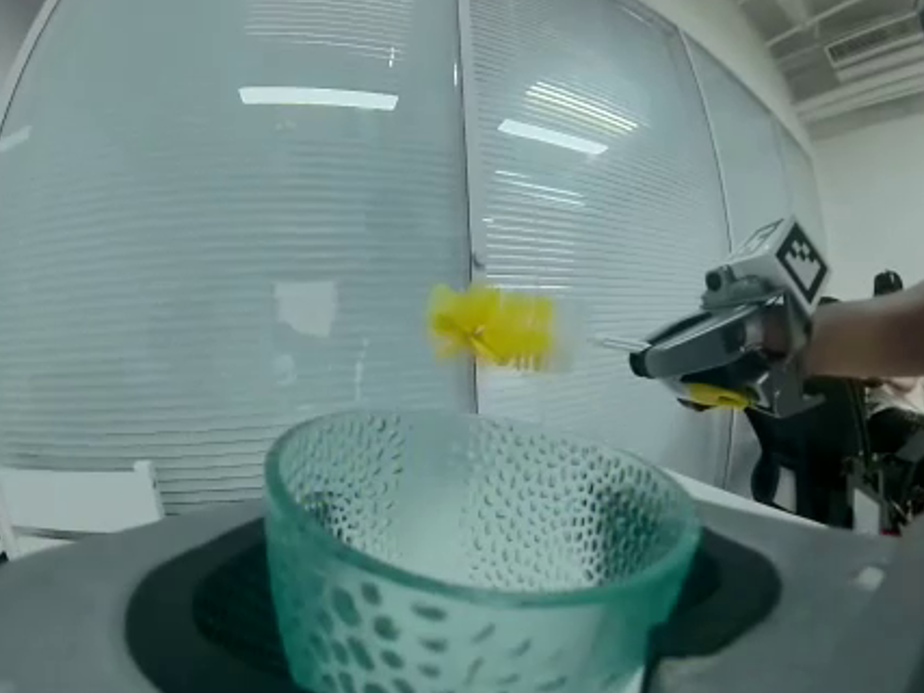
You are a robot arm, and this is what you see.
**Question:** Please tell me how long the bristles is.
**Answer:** 4 inches

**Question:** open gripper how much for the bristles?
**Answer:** 2 inches

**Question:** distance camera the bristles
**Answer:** 9 inches

